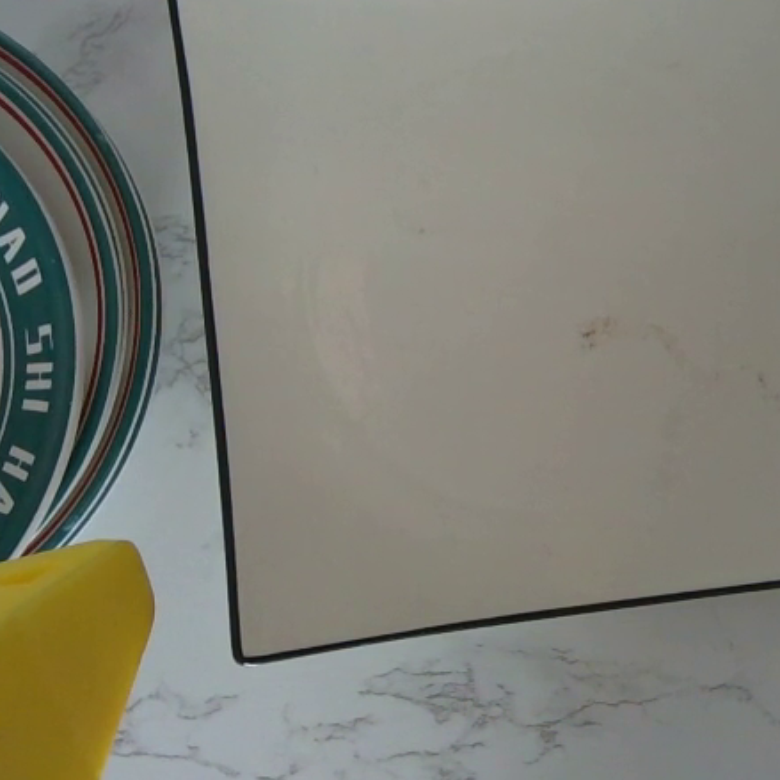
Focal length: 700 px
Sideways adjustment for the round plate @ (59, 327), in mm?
123 left
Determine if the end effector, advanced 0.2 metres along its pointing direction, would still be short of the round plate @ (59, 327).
no
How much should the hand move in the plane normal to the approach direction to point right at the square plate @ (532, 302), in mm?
10 right, 26 down
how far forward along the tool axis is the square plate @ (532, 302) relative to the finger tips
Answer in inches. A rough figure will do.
6
